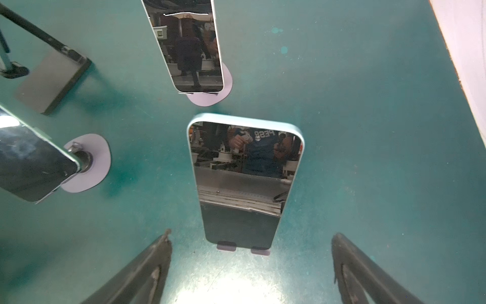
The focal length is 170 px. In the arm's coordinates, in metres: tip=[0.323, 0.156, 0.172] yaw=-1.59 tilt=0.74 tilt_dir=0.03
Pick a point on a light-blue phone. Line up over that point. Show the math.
Light-blue phone: at (244, 181)
Spot straight below the gripper: (252, 226)
Gap right in the image: about -0.005 m
Gap up in the image: about 0.034 m
Image right, in the arm's axes = (cos(yaw), sin(yaw)) = (cos(-1.59), sin(-1.59)) = (-0.019, -1.000)
Image up, in the arm's axes = (-sin(yaw), cos(yaw)) = (1.000, -0.019)
Move = gap right * image right + gap up * image up = -0.005 * (-0.019, -1.000) + 0.034 * (1.000, -0.019) = (0.034, 0.004) m
New position = tip + move = (0.323, 0.156) + (0.034, 0.004) = (0.357, 0.160) m
Length of the move = sqrt(0.034^2 + 0.004^2) = 0.034 m
Already lined up (within 0.02 m)? 0.034 >= 0.02, so no
